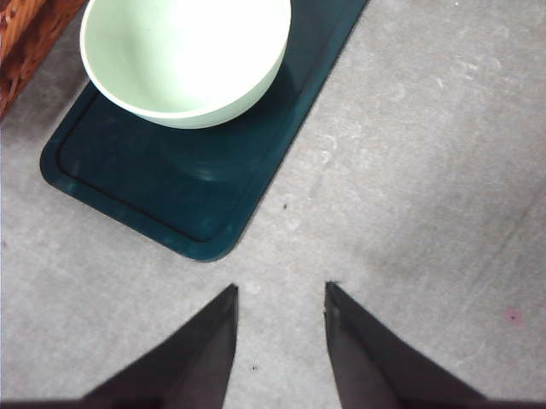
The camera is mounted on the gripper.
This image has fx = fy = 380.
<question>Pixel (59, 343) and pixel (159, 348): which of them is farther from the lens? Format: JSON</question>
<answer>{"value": "pixel (59, 343)"}</answer>
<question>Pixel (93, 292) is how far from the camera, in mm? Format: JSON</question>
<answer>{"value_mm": 264}</answer>
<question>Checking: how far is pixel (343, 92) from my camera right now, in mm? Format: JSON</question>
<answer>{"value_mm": 286}</answer>
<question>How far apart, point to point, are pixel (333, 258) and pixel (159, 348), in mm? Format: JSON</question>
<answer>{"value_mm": 183}</answer>
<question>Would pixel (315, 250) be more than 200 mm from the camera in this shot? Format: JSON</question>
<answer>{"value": true}</answer>
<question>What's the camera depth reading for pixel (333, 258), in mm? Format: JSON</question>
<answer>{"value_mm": 257}</answer>
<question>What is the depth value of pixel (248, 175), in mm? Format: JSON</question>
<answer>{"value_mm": 272}</answer>
